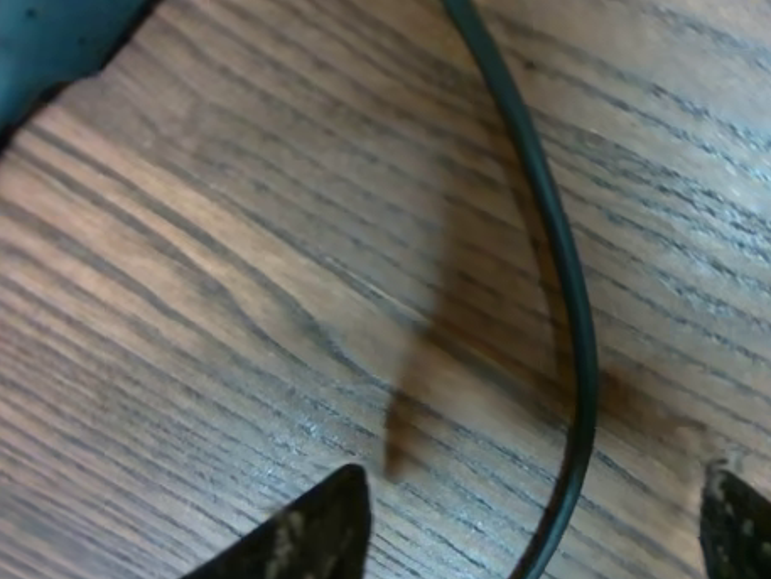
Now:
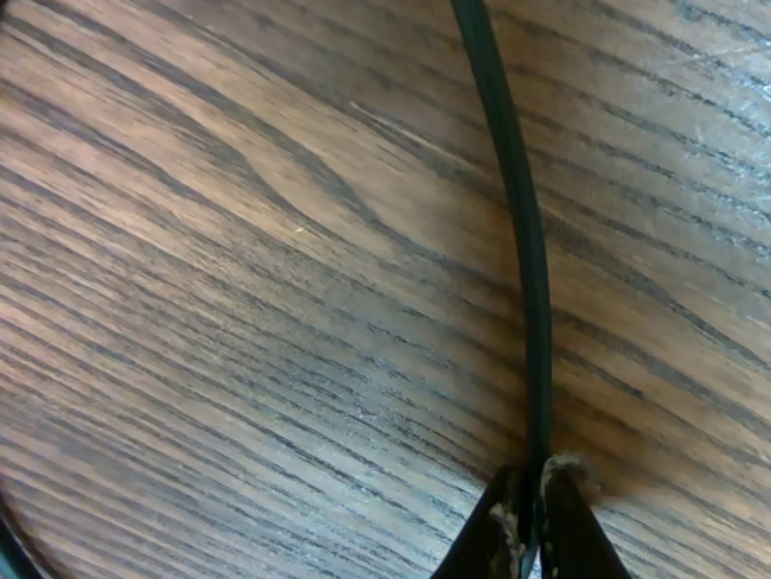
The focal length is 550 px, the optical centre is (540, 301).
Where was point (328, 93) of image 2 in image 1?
[308, 248]
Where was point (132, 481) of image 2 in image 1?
[85, 560]
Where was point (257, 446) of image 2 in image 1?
[210, 535]
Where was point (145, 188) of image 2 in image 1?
[137, 308]
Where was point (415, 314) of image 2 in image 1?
[365, 433]
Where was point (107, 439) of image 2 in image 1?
[67, 521]
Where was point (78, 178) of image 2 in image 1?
[76, 294]
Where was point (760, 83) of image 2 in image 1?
[662, 276]
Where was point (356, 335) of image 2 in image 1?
[312, 446]
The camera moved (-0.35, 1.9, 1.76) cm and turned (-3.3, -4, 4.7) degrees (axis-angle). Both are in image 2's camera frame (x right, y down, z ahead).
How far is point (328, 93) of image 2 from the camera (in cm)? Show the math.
In image 1: (308, 248)
Lens distortion: small
Corrected for the turn = (308, 248) rotated by (3.3, 4, -4.7) degrees = (346, 235)
Parallax in y = 235 - 93 = 142 px
Pixels from centre = 235 - 301 = -66 px
Depth = (focal length * move down - pixels from centre * move ahead) / parallax = (550 * 1.9 - (-66) * 1.76) / 142 = (1045 - (-116.16)) / 142 = 1161.16 / 142 = 8.2 cm
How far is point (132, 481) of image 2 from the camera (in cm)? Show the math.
In image 1: (85, 560)
Lens distortion: small
Corrected for the turn = (85, 560) rotated by (3.3, 4, -4.7) degrees = (176, 542)
Parallax in y = 542 - 481 = 61 px
Pixels from centre = 542 - 301 = 241 px
Depth = (focal length * move down - pixels from centre * move ahead) / parallax = (550 * 1.9 - 241 * 1.76) / 61 = (1045 - 424.16) / 61 = 620.84 / 61 = 10.2 cm
